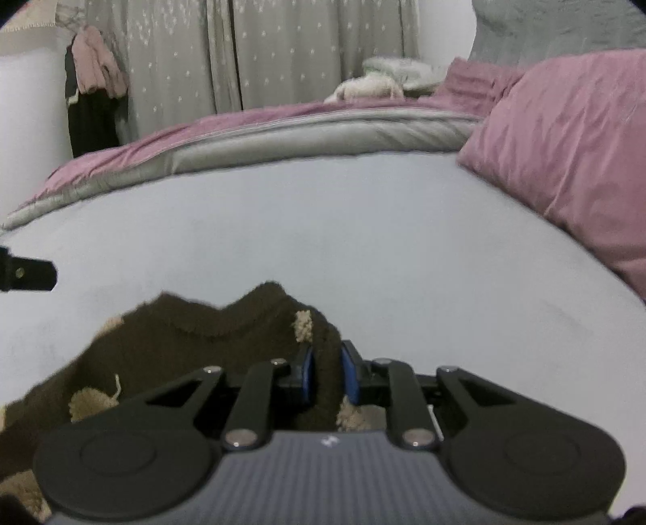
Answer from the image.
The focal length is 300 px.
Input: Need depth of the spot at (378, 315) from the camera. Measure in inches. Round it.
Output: 8
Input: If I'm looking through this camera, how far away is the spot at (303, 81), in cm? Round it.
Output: 167
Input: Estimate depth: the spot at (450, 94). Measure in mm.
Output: 874
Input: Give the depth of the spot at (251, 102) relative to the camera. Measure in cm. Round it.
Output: 172
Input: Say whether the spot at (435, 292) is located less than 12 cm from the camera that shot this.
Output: No.
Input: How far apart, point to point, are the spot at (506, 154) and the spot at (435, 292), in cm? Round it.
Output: 32
